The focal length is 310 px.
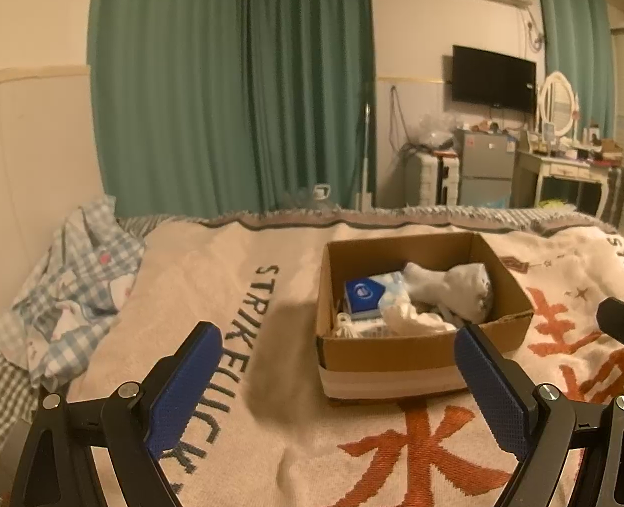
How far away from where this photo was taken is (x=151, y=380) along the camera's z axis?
7.6cm

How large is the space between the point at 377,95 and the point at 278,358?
6.781 feet

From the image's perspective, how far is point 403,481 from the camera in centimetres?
21.2

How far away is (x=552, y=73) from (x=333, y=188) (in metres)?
2.039

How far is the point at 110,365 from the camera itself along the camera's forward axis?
0.263m

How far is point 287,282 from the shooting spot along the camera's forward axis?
0.499 meters

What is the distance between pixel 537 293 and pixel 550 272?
2.50 inches

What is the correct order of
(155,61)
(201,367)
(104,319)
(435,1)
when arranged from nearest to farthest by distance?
(201,367), (104,319), (155,61), (435,1)

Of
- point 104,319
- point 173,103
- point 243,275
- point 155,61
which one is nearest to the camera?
point 104,319

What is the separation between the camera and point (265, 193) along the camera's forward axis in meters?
2.325

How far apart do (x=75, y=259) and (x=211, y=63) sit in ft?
4.641

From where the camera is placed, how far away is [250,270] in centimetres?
54.0

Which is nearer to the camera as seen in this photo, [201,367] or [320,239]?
[201,367]

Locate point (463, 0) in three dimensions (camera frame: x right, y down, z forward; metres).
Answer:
(1.074, -1.863, 1.485)

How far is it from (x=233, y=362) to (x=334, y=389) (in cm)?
15.6

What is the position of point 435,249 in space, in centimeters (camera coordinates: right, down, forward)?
(17.1, -0.4, 40.3)

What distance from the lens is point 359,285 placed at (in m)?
0.365

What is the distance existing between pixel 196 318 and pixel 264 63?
212.2 centimetres

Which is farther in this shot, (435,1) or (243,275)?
(435,1)

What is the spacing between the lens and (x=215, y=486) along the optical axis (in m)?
0.179

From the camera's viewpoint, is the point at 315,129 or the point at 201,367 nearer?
the point at 201,367

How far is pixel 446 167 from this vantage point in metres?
1.690

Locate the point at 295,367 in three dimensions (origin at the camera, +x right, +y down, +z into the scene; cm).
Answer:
(-2.2, 14.2, 36.5)
